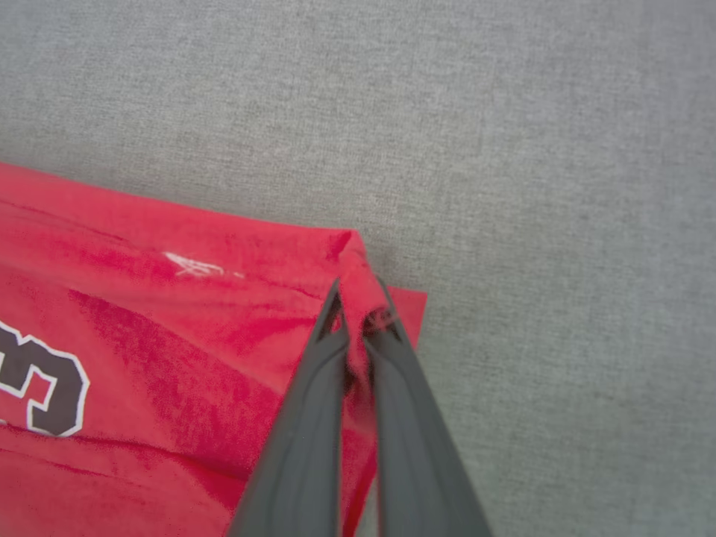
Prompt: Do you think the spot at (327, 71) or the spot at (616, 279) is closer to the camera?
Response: The spot at (616, 279) is nearer.

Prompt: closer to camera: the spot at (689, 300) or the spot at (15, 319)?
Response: That would be the spot at (689, 300).

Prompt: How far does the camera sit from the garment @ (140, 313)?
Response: Around 164 mm.

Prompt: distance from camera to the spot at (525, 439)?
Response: 142 mm or so.

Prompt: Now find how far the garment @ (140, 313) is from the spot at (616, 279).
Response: Approximately 204 mm.

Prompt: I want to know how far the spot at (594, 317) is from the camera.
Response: Looks like 143 mm.

